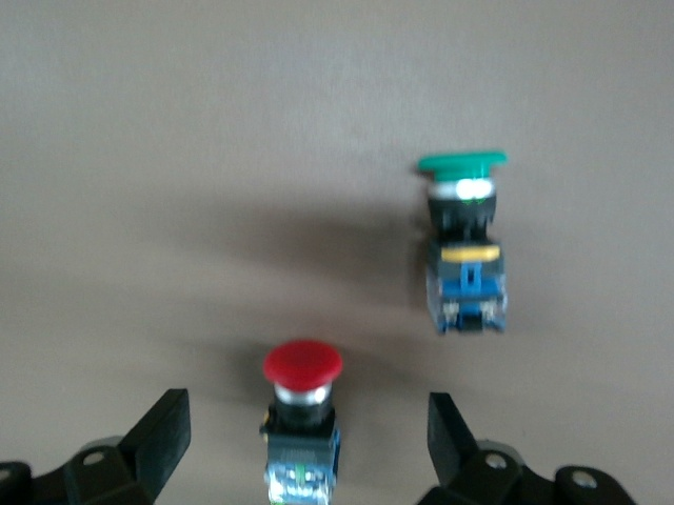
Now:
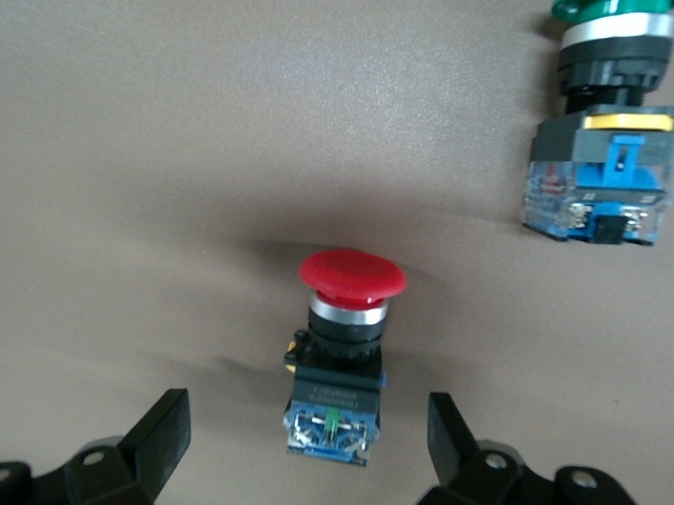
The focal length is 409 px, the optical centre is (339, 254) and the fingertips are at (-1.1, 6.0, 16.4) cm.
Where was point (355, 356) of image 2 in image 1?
[310, 425]
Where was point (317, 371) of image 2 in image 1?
[284, 438]
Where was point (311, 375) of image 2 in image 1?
[280, 441]
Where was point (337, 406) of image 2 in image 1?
[302, 461]
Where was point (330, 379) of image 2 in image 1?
[294, 443]
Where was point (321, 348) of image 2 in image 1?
[286, 421]
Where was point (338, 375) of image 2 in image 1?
[300, 439]
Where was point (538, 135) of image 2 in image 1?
[427, 247]
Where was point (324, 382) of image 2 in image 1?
[290, 445]
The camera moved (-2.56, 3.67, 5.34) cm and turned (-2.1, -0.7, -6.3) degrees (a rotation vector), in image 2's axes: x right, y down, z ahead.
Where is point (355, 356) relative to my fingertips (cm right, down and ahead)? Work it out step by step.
In image 1: (310, 425)
Lens distortion: small
With the camera's turn undone = (310, 425) rotated by (2.1, 0.7, 6.3) degrees = (298, 404)
Parallax in x = 298 − 355 = -57 px
Pixels from centre = 298 − 339 = -41 px
Depth = (focal length × move right − pixels from centre × move ahead) / parallax = (409 × (-2.56) − (-41) × 5.34) / (-57) = (-1047.04 − (-218.94)) / (-57) = -828.1 / (-57) = 14.5 cm
Right of the camera = (x − centre x) × depth / focal length = (355 − 339) × 14.5 / 409 = 0.6 cm
Down from the camera = (y − centre y) × depth / focal length = (356 − 254) × 14.5 / 409 = 3.6 cm
From the fingertips = (right, down, depth) − fingertips = (0.6, 3.6, 14.5) − (-1.1, 6.0, 16.4) = (1.7, -2.4, -1.9) cm
Would the fingertips close on that exact spot? no
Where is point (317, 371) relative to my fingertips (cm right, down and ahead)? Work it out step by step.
In image 1: (284, 438)
Lens distortion: small
With the camera's turn undone = (284, 438) rotated by (2.1, 0.7, 6.3) degrees = (271, 413)
Parallax in x = 271 − 317 = -46 px
Pixels from centre = 271 − 339 = -68 px
Depth = (focal length × move right − pixels from centre × move ahead) / parallax = (409 × (-2.56) − (-68) × 5.34) / (-46) = (-1047.04 − (-363.12)) / (-46) = -683.92 / (-46) = 14.9 cm
Right of the camera = (x − centre x) × depth / focal length = (317 − 339) × 14.9 / 409 = -0.8 cm
Down from the camera = (y − centre y) × depth / focal length = (371 − 254) × 14.9 / 409 = 4.3 cm
From the fingertips = (right, down, depth) − fingertips = (-0.8, 4.3, 14.9) − (-1.1, 6.0, 16.4) = (0.3, -1.7, -1.5) cm
Would the fingertips close on that exact spot? no
